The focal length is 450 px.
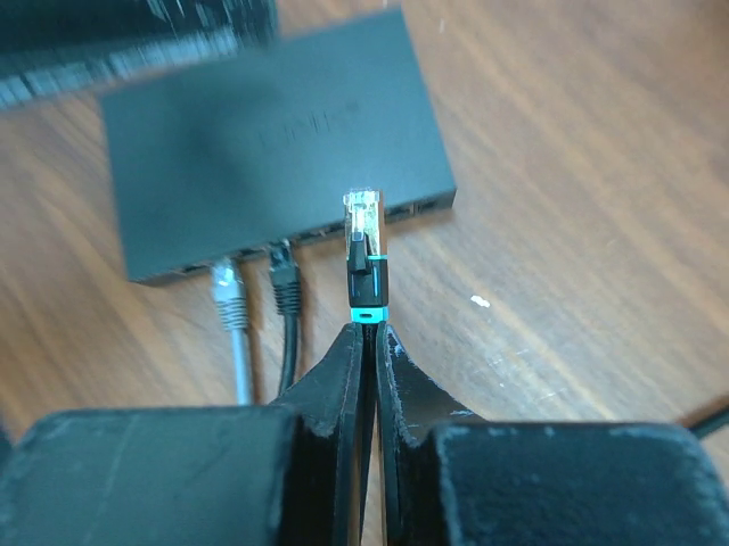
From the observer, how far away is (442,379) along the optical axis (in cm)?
21.2

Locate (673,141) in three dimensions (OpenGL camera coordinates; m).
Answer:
(0.149, 0.069, -0.220)

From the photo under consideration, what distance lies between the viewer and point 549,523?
30mm

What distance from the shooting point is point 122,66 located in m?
0.094

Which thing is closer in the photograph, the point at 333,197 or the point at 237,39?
the point at 237,39

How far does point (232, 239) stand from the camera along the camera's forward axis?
205 mm

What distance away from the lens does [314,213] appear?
20.4 cm

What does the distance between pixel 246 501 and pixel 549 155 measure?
0.230 metres

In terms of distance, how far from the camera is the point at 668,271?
0.211 metres

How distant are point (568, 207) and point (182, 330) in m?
0.202

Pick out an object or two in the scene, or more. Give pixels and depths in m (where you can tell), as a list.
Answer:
- switch (273,137): 0.211 m
- black cable (285,287)
- black plug (366,245): 0.138 m
- grey cable (231,298)

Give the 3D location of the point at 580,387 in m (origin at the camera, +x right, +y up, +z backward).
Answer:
(0.096, -0.050, -0.206)

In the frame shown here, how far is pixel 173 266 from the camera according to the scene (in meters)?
0.207

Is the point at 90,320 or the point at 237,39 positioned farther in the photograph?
the point at 90,320

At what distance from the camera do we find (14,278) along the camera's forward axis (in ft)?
0.783

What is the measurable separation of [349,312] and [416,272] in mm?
38

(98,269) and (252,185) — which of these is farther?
(98,269)

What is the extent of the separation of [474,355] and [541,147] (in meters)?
0.110
